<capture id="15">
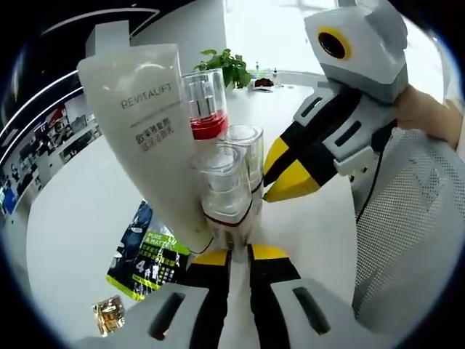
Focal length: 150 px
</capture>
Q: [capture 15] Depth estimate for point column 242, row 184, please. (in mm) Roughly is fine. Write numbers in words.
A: Eighty-eight millimetres
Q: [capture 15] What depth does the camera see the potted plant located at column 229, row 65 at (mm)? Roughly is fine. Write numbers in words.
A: Seven hundred twenty-nine millimetres
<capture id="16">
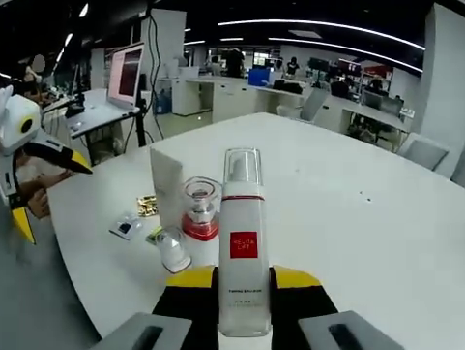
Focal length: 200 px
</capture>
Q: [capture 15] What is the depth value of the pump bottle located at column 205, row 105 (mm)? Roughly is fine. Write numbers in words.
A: One hundred two millimetres
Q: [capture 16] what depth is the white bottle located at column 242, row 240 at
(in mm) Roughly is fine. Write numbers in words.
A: One hundred twelve millimetres
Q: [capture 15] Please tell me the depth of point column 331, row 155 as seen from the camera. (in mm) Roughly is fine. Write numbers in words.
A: Ninety-one millimetres
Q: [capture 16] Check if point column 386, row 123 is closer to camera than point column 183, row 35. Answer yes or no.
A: Yes
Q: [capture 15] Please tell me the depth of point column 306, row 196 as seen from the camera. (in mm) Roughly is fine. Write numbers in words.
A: Two hundred eight millimetres
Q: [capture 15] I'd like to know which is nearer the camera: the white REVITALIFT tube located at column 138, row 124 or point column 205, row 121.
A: The white REVITALIFT tube located at column 138, row 124
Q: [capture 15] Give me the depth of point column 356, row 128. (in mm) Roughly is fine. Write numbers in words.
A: Seventy-eight millimetres
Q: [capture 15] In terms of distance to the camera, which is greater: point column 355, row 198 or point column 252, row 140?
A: Point column 355, row 198
